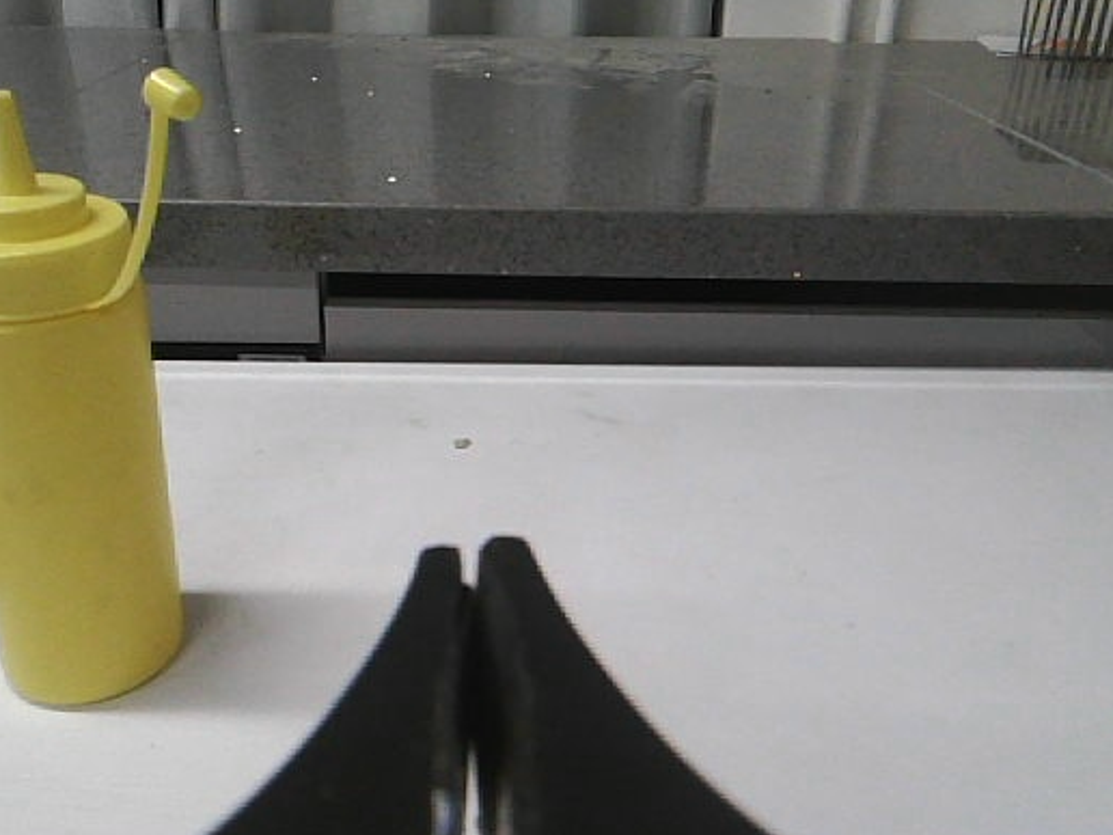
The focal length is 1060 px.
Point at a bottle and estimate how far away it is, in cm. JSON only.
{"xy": [50, 458], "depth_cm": 32.2}
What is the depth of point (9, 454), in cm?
32.0
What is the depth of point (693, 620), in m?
0.409
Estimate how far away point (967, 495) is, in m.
0.493
